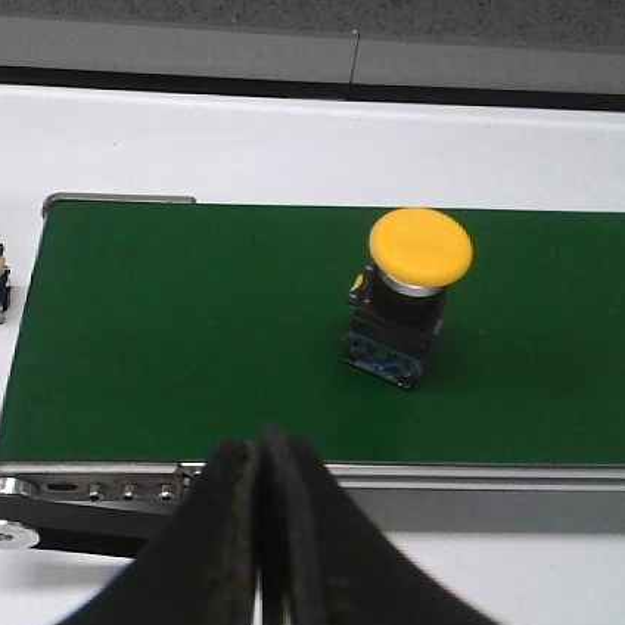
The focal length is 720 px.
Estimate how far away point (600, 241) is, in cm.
38.0
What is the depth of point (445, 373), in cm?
32.5
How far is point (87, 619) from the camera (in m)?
0.066
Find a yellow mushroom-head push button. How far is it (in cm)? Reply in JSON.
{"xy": [420, 249], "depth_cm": 27.3}
